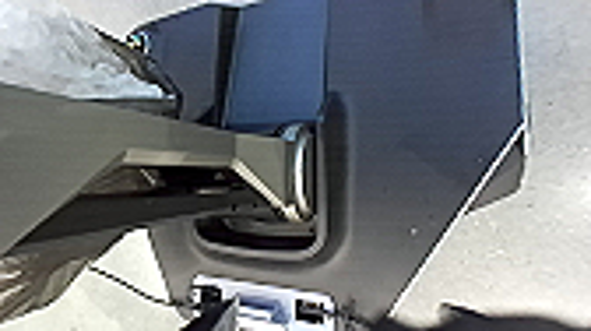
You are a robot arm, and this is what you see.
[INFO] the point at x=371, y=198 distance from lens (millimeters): 388
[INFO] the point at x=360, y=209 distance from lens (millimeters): 391
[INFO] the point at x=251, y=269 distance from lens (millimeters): 451
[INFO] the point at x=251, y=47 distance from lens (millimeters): 501
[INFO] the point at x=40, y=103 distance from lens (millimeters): 135
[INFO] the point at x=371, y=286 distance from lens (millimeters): 374
